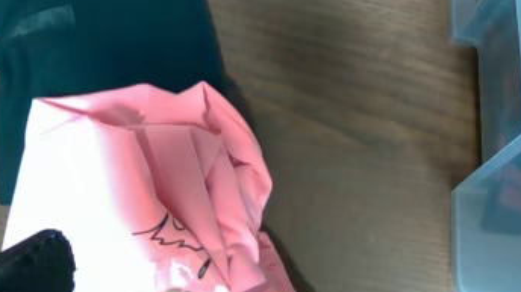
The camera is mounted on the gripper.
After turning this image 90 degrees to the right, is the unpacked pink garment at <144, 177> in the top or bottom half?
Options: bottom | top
top
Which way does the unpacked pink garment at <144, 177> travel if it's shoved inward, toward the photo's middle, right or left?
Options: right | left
right
